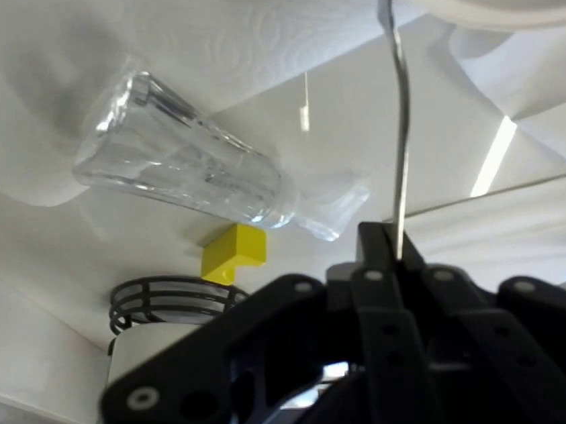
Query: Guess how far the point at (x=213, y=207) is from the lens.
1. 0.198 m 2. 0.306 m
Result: 2
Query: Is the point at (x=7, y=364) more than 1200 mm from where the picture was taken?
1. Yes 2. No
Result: 2
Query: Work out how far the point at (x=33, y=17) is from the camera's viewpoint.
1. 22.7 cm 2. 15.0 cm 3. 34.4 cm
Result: 1
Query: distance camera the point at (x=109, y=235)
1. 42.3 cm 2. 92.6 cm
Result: 1
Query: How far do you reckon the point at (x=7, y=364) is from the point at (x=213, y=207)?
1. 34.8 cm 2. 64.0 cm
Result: 1
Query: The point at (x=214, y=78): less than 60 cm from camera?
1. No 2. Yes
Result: 2
